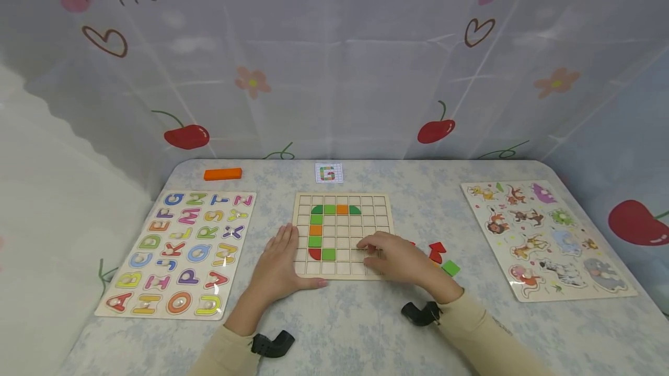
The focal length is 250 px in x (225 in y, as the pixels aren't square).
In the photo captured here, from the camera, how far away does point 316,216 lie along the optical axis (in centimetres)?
56.2

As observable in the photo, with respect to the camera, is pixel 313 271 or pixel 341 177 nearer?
pixel 313 271

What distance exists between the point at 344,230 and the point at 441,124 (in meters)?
0.371

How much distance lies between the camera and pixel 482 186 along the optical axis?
61.1cm

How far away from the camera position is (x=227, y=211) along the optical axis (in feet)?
1.871

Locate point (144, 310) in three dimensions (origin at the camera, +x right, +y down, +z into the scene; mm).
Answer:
(-330, 240, 439)

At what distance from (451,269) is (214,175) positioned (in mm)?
592

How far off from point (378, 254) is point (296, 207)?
21.6cm

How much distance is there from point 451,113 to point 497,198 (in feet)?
0.816

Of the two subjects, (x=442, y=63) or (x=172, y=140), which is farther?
(x=172, y=140)

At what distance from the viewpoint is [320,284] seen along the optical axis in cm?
46.7

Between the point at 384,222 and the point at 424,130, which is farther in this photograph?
the point at 424,130

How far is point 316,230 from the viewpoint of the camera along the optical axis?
21.29 inches

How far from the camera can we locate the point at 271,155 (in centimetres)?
67.9

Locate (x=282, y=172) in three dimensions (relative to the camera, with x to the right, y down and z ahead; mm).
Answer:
(-130, -45, 652)

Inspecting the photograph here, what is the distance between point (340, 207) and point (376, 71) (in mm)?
319

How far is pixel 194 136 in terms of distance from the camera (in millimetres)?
622

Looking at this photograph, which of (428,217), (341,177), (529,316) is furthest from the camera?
(341,177)

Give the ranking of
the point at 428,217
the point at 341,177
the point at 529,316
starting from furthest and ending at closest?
the point at 341,177, the point at 428,217, the point at 529,316

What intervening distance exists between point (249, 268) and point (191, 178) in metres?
0.327

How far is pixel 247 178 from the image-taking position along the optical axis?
0.643 meters

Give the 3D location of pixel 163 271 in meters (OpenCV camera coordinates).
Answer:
(-0.326, 0.179, 0.482)

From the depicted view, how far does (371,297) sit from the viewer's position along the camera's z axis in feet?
1.497
